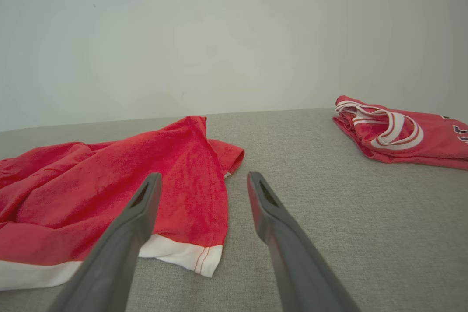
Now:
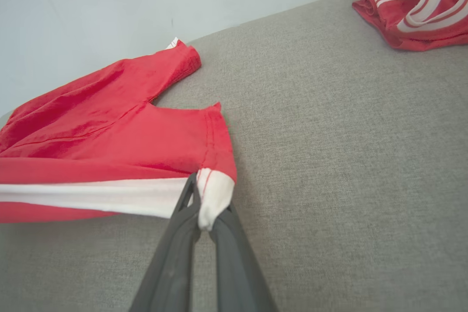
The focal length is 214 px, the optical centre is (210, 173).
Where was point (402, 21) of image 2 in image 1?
[375, 139]
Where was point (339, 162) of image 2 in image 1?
[333, 240]
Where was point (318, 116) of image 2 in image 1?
[313, 199]
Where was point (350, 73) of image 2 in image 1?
[335, 169]
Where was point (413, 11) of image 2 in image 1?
[383, 135]
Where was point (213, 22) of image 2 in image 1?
[217, 104]
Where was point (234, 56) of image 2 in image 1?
[241, 137]
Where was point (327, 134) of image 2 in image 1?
[322, 215]
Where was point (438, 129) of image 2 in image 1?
[405, 224]
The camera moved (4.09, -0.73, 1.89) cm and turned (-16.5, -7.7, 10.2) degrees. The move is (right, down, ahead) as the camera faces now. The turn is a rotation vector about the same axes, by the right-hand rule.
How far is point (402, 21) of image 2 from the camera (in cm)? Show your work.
Match in image 1: (375, 139)
Lens distortion: too large to triangulate
Estimated depth: about 17.8 cm
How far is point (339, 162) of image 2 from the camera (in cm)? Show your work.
Match in image 1: (333, 240)
Lens distortion: small
Corrected for the turn = (333, 240) rotated by (16.5, 7.7, -10.2) degrees = (375, 153)
Disparity in x = 375 - 339 = 36 px
Pixels from centre = 375 - 210 = 165 px
Depth = (focal length * move right - pixels from centre * move ahead) / disparity = (214 * 4.09 - 165 * 1.89) / 36 = (875.26 - 311.85) / 36 = 563.41 / 36 = 15.7 cm
